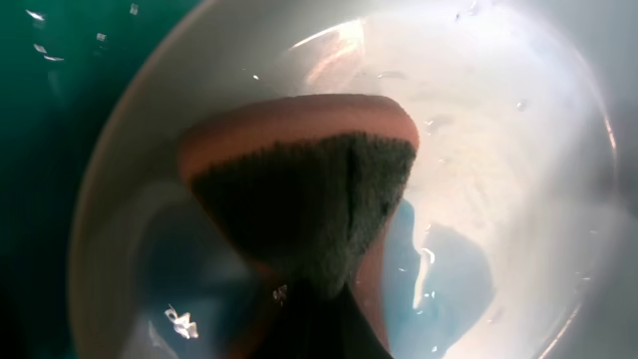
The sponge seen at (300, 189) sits 9 cm from the camera.
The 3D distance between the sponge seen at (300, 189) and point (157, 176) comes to 4 cm.
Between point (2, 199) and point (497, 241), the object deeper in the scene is point (497, 241).
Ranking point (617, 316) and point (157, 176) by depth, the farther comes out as point (617, 316).
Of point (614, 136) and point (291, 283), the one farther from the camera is point (614, 136).
